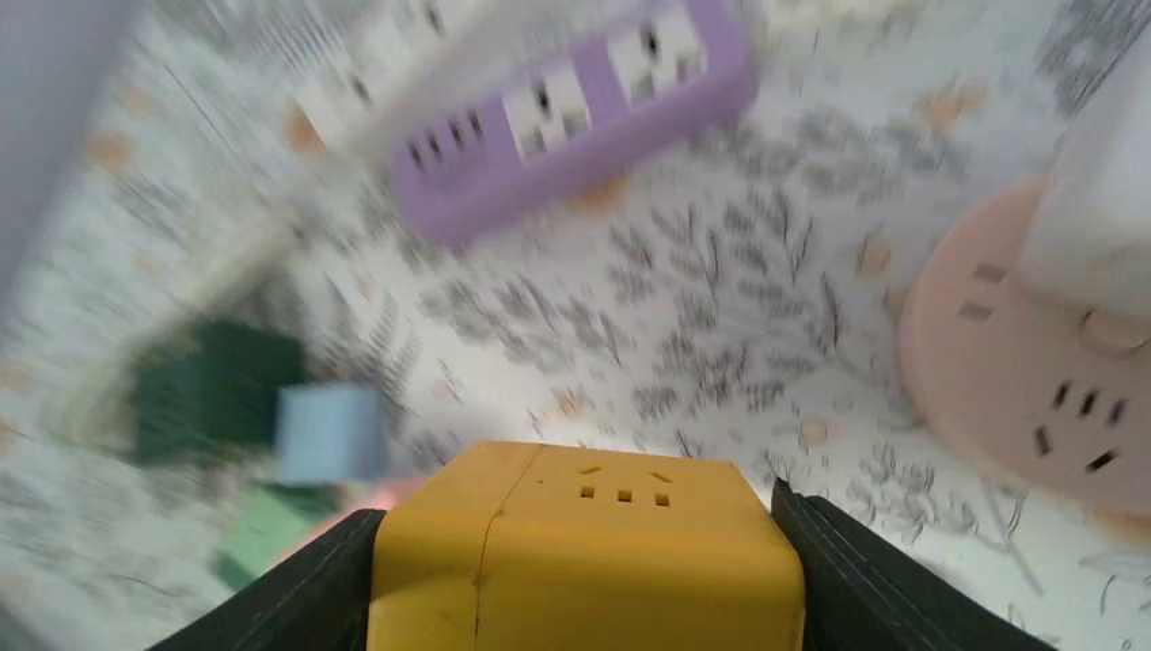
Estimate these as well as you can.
Query: Which is it in the photo: is the cube at (x=329, y=421) up or down from the white plug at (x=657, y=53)?
Result: Down
Query: To bring the cube at (x=329, y=421) to the white plug, is the motion to the right or to the left in the image?
Result: Right
Query: Is the cube at (x=329, y=421) too wide to go between the gripper's fingers at their full opening of 10 centimetres? True or false?
Result: False
